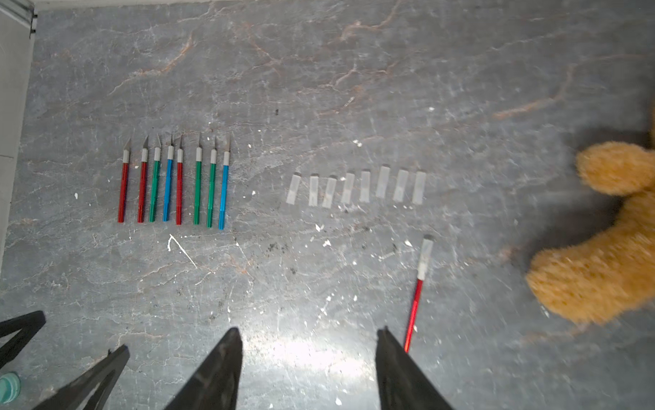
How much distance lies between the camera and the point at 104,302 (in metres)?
0.383

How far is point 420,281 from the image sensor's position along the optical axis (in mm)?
332

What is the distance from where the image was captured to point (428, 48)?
35.1 centimetres

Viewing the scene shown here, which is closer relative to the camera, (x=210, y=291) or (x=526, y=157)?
(x=526, y=157)

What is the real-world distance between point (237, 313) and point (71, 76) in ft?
1.659

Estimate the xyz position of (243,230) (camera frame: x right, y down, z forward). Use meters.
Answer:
(-0.132, 0.036, 0.366)

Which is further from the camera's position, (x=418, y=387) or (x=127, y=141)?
(x=127, y=141)

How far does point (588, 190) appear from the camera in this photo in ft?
1.062

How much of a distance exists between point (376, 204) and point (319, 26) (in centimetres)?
26.9

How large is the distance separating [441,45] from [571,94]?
0.172 meters

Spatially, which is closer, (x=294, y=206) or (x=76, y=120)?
(x=294, y=206)

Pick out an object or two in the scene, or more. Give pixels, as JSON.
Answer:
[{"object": "tan teddy bear", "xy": [615, 246]}]

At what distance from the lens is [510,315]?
327 millimetres

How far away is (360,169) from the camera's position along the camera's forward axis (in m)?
0.352

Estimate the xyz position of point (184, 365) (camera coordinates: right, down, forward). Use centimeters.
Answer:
(-22.4, 23.2, 36.5)

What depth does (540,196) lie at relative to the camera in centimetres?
32.9

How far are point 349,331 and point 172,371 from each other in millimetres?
284

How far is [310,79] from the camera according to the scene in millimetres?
366
